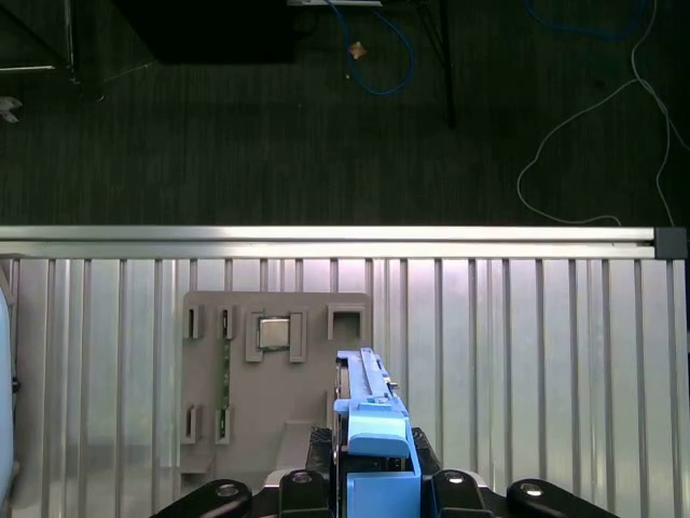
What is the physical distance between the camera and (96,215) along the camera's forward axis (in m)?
1.280

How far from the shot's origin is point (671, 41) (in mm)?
1377

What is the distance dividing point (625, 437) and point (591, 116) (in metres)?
1.185

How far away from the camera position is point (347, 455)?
124mm

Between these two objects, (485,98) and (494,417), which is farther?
(485,98)

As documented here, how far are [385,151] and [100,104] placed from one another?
885mm

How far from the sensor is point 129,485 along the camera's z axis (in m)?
0.467

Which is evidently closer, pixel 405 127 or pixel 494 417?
pixel 494 417

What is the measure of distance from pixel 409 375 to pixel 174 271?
29.0 cm

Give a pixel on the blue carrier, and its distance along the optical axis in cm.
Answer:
(372,433), 12.0 cm

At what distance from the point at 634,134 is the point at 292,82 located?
1.103 meters

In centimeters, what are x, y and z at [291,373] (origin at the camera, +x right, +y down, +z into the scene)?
(-5.9, 12.1, 46.8)

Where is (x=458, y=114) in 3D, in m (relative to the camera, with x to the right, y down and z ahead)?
(0.356, -0.466, 1.330)

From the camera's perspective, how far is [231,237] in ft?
1.580

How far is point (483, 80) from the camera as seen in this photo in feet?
4.395

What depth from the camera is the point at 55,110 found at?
128.6 centimetres

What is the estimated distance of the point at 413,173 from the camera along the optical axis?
1315 millimetres

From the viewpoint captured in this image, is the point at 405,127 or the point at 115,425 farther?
the point at 405,127
